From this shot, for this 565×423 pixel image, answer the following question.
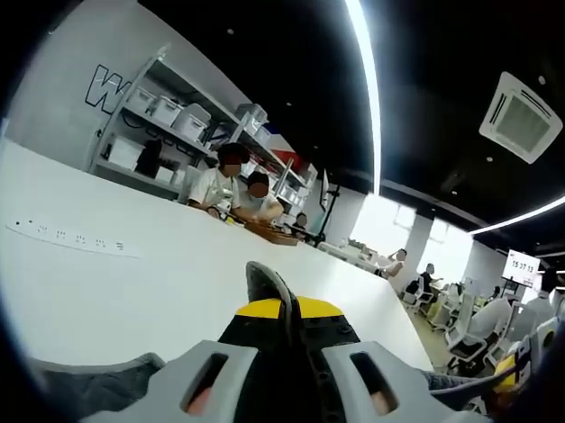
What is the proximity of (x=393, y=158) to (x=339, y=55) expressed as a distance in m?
2.506

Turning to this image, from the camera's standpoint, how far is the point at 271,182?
360.1cm

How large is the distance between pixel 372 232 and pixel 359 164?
2.127 m

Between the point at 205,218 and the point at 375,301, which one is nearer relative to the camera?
the point at 375,301

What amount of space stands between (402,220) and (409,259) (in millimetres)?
1193

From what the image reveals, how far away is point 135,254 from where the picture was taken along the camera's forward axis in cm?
25.9

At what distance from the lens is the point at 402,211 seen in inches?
194.26

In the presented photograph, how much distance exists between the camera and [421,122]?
1982mm

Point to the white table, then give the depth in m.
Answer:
(130, 285), 0.180 m

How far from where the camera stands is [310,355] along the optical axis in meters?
0.054

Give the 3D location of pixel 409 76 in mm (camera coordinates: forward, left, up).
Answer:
(1383, -1427, 1535)

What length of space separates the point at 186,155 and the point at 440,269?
22.189 ft

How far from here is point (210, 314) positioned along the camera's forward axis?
22.7 cm

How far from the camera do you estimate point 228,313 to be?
0.822 feet

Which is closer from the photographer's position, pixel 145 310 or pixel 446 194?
pixel 145 310

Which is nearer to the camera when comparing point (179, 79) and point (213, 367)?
point (213, 367)

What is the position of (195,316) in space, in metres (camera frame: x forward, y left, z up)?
(0.206, 0.117, -0.139)

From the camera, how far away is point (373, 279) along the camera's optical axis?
1179 mm
